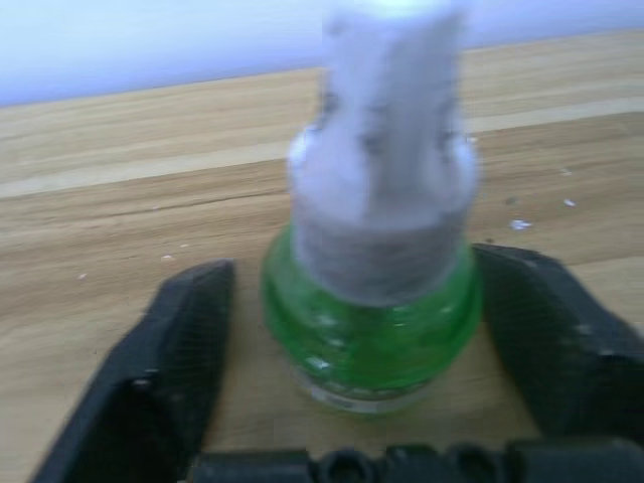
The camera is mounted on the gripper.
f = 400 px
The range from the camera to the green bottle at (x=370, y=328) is 0.069 metres.
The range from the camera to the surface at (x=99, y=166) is 0.143 metres.
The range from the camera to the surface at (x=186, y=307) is 0.072 metres.
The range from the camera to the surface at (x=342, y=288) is 0.064 metres.
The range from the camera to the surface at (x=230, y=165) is 0.141 metres.
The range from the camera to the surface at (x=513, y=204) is 0.123 metres.
